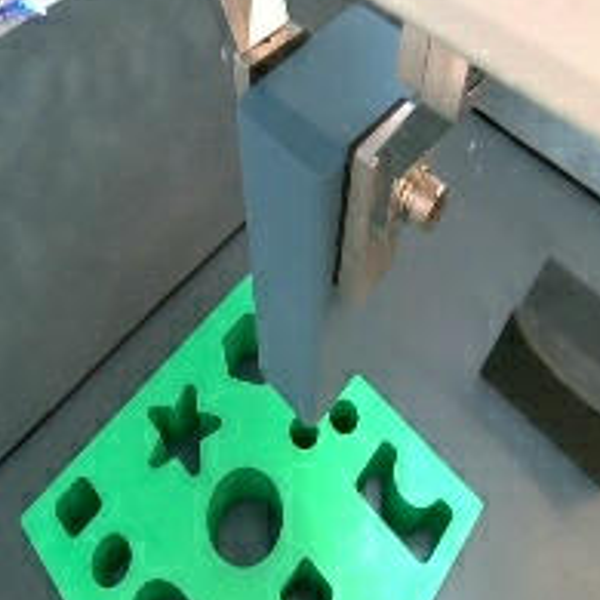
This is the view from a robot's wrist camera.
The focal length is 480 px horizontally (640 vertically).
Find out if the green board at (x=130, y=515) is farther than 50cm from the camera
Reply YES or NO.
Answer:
NO
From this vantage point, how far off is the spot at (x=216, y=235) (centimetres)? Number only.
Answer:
48.7
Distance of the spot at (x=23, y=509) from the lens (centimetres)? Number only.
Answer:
36.8
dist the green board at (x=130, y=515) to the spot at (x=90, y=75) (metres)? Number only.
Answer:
0.275
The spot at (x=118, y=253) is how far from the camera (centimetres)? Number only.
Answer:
42.9
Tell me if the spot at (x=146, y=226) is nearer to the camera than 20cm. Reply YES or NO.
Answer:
NO
